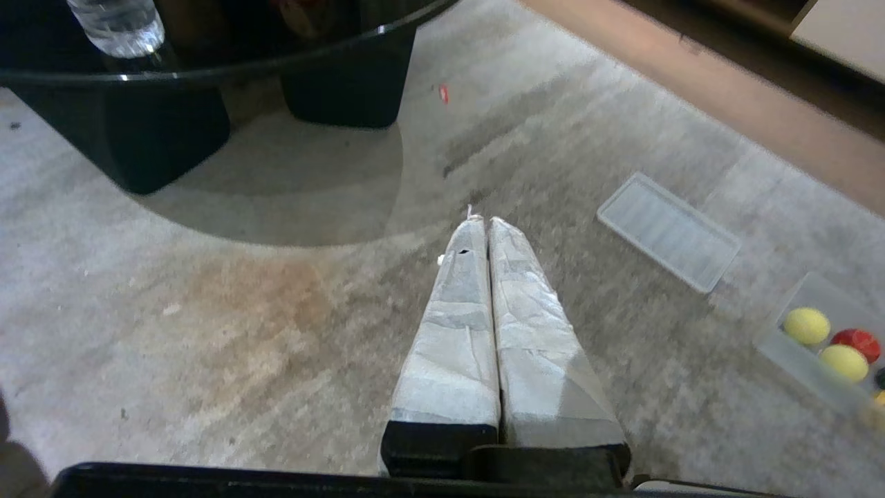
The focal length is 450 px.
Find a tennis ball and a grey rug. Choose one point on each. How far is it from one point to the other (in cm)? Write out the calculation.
Tennis ball: at (806, 324), depth ≈ 79.1 cm
Grey rug: at (213, 301), depth ≈ 76.0 cm
Difference across the image ≈ 104.0 cm
Depth difference = 79.1 - 76.0 = 3.1 cm
Straight-line distance = √(difference across the image² + depth difference²) = √(104.0² + 3.1²) = 104.0 cm
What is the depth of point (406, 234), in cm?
87.3
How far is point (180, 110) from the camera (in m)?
0.810
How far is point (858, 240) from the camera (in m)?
0.986
